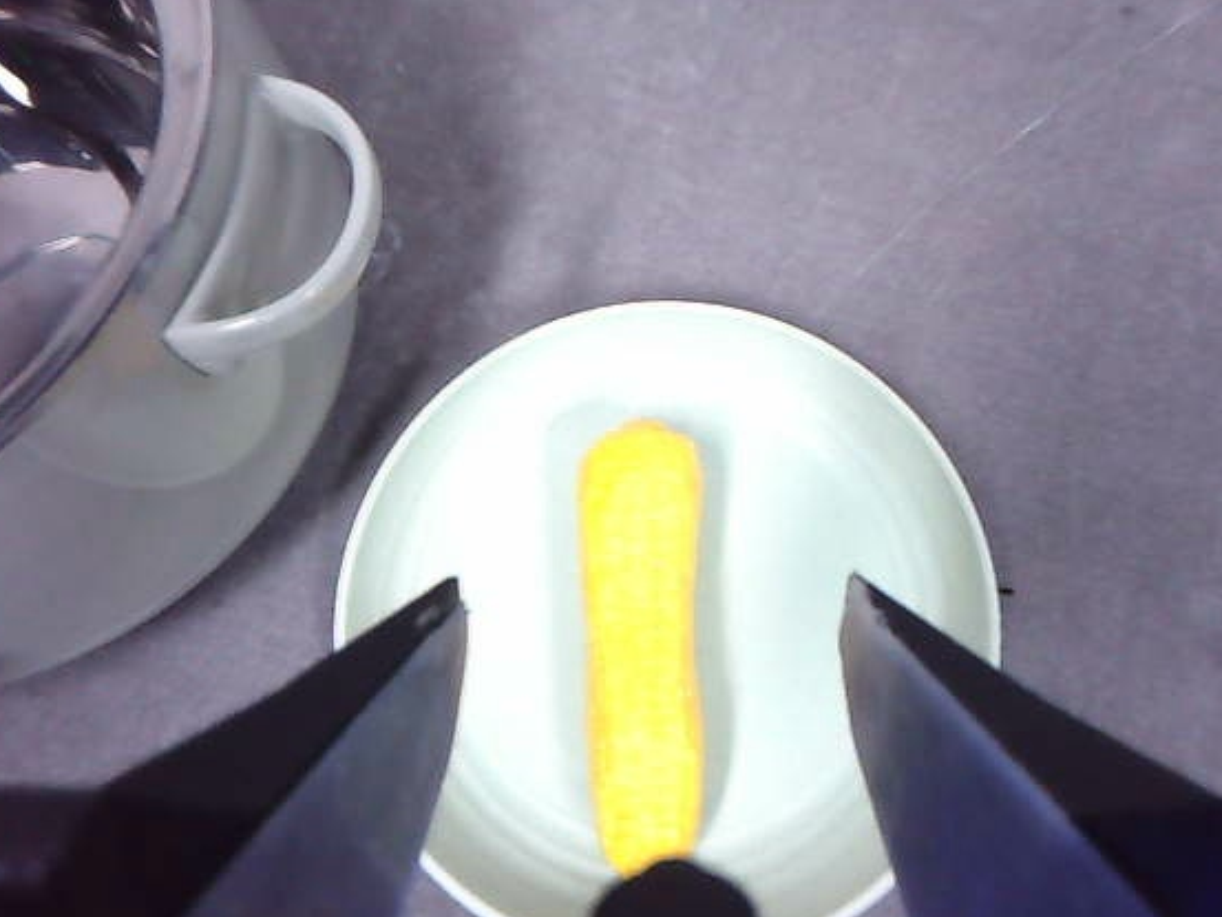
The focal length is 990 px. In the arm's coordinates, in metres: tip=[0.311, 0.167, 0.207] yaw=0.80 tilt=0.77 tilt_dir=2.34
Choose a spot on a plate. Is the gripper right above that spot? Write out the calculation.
Plate: at (862, 460)
Where the gripper would land: (634, 723)
Gap right in the image: about 0.075 m
Gap up in the image: about 0.087 m
Image right, in the arm's axes = (cos(yaw), sin(yaw)) = (cos(0.80), sin(0.80)) = (0.697, 0.717)
Image up, in the arm's axes = (-sin(yaw), cos(yaw)) = (-0.717, 0.697)
Move = gap right * image right + gap up * image up = 0.075 * (0.697, 0.717) + 0.087 * (-0.717, 0.697) = (-0.010, 0.114) m
New position = tip + move = (0.311, 0.167) + (-0.010, 0.114) = (0.301, 0.281) m
Length of the move = sqrt((-0.010)^2 + 0.114^2) = 0.114 m
Lined up (within 0.02 m)? 0.114 >= 0.02, so no
